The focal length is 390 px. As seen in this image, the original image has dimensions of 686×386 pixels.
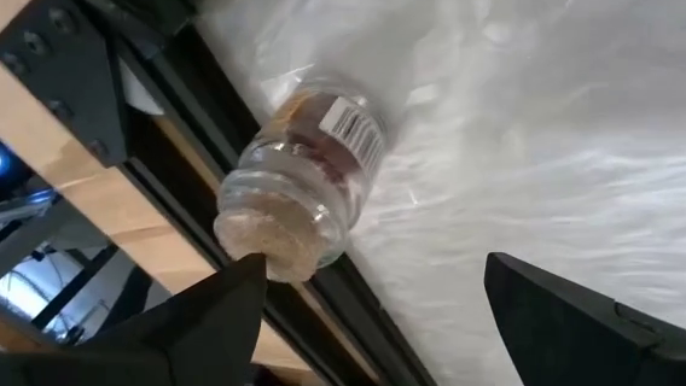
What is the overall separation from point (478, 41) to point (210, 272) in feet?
0.752

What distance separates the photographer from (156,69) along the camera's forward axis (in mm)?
136

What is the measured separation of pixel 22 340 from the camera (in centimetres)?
98.6

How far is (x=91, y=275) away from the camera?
2026 millimetres

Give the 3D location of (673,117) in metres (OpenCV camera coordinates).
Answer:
(0.094, -0.021, 0.111)

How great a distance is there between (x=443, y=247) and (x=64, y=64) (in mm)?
167

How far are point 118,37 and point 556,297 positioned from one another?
0.147 m

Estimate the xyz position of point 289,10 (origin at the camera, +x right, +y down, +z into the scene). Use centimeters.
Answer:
(-1.7, -5.9, 12.8)

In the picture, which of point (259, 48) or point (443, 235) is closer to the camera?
point (259, 48)

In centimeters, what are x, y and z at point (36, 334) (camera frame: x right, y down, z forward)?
(-81.8, 37.9, 102.1)

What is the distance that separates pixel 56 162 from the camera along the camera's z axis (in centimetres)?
23.9

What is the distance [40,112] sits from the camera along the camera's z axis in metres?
0.209

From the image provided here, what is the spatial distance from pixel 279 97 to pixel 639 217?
0.136 meters

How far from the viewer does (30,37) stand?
0.135 metres

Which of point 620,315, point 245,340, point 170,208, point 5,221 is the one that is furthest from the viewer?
point 5,221

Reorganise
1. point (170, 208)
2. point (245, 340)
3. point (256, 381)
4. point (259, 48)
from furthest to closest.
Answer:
1. point (256, 381)
2. point (170, 208)
3. point (259, 48)
4. point (245, 340)

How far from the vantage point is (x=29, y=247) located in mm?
1002

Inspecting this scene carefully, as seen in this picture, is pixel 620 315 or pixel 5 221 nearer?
pixel 620 315

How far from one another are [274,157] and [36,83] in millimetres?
113

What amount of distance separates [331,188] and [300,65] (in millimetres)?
53

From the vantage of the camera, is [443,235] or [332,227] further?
[443,235]

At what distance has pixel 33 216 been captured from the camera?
107.3 cm

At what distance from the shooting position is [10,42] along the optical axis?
142 millimetres
